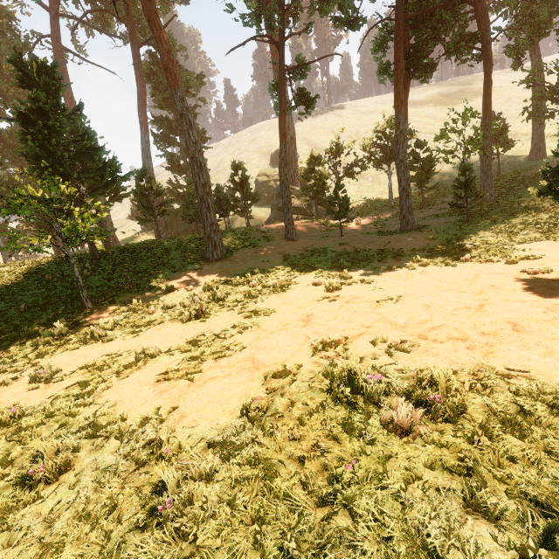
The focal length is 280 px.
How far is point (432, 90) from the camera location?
231ft

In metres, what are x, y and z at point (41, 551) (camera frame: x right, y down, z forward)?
(-2.13, 2.44, 2.51)

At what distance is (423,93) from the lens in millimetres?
71000

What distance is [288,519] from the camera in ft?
7.90

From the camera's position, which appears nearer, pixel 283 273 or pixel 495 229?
pixel 283 273

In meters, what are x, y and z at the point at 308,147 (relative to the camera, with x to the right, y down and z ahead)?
(5.93, -26.84, 56.69)

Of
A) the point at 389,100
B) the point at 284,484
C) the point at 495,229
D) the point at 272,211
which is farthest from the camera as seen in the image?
the point at 389,100

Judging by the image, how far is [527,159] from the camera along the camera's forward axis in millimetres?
30547

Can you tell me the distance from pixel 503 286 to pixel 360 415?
796 cm

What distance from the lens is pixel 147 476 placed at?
125 inches

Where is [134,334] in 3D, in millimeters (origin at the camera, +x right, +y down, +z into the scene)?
(-4626, 1775, 8945)

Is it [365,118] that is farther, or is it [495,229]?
[365,118]

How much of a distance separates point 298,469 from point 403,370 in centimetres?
215

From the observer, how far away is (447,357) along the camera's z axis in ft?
14.1

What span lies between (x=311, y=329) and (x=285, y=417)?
2997mm

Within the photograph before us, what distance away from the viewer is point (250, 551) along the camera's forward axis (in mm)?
2203

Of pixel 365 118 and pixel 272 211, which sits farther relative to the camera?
pixel 365 118

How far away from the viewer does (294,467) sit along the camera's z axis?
9.48ft

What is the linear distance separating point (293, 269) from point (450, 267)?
266 inches

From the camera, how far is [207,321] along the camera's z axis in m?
8.80

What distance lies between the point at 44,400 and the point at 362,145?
109 ft

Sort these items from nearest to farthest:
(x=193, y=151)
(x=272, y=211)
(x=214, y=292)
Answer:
(x=214, y=292)
(x=193, y=151)
(x=272, y=211)

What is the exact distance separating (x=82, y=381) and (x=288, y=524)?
218 inches
